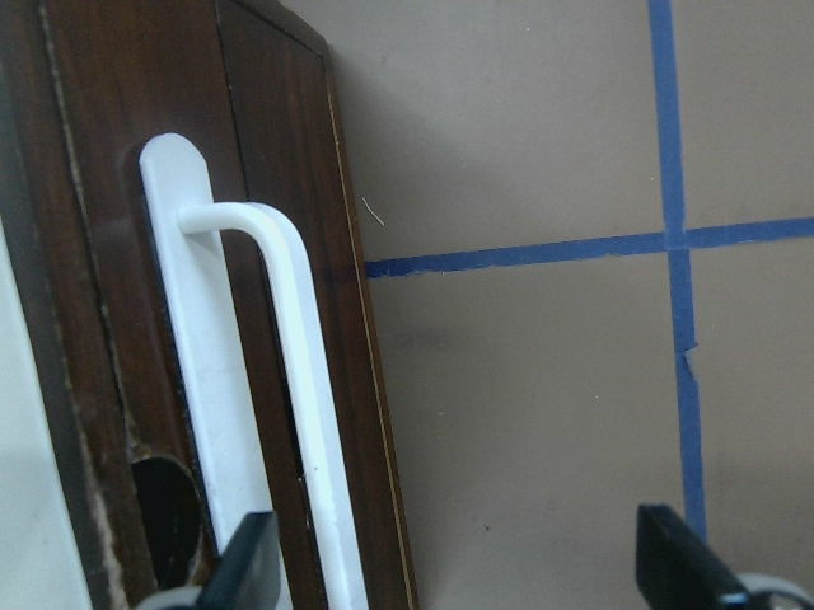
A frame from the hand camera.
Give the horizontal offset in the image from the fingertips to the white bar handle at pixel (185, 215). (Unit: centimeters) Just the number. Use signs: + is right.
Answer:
-7
